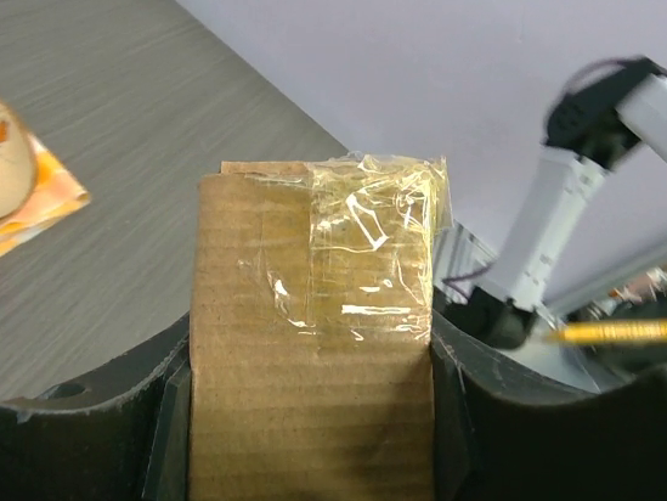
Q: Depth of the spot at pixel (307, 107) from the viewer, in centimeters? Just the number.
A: 84.1
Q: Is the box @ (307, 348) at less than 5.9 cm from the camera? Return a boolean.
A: False
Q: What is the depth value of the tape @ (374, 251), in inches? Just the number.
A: 3.9
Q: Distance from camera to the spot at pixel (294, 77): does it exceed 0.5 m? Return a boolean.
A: True
